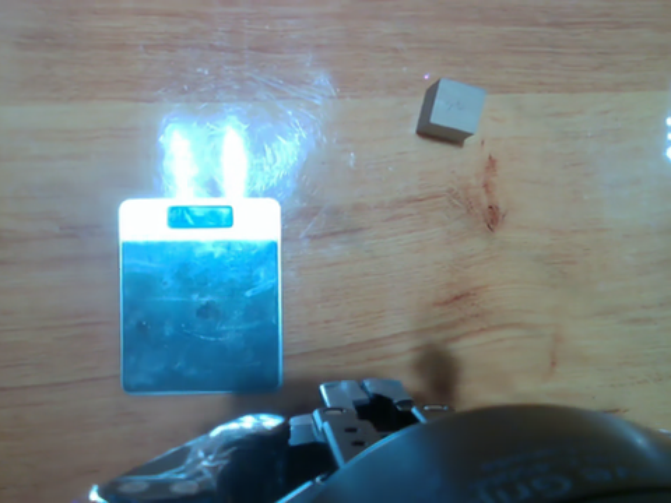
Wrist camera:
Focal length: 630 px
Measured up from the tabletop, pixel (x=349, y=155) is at 0 cm.
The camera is 42 cm above the tabletop.
